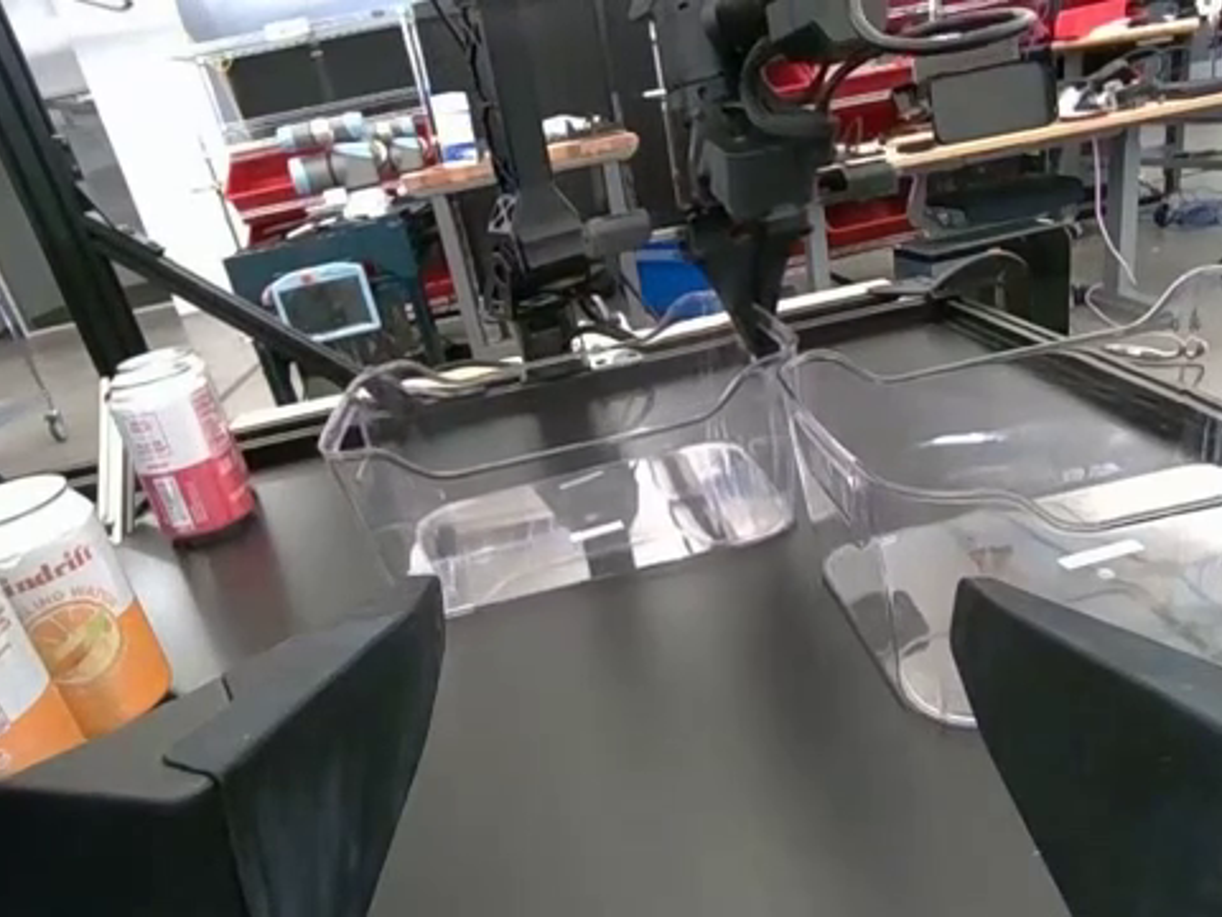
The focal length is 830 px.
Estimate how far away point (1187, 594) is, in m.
0.35
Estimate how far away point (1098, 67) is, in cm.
277.1
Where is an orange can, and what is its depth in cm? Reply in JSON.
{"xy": [24, 526], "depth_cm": 35.8}
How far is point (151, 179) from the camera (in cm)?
395.0
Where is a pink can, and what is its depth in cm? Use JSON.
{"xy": [171, 421], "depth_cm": 57.9}
